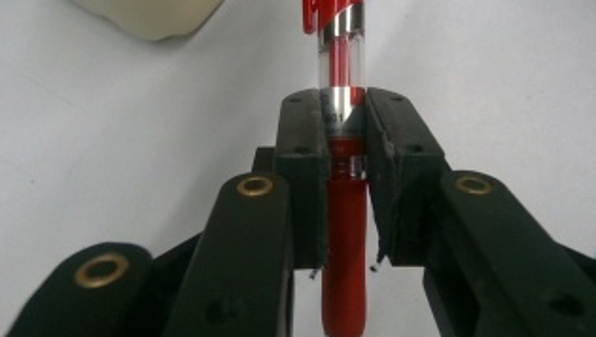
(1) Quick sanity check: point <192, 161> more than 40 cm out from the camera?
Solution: no
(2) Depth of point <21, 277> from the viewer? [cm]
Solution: around 14.9 cm
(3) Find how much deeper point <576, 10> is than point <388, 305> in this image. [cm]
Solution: around 2.9 cm
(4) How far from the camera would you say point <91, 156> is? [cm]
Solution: around 15.9 cm
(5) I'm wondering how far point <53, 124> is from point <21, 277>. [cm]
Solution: around 5.7 cm
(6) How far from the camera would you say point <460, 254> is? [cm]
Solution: around 6.6 cm
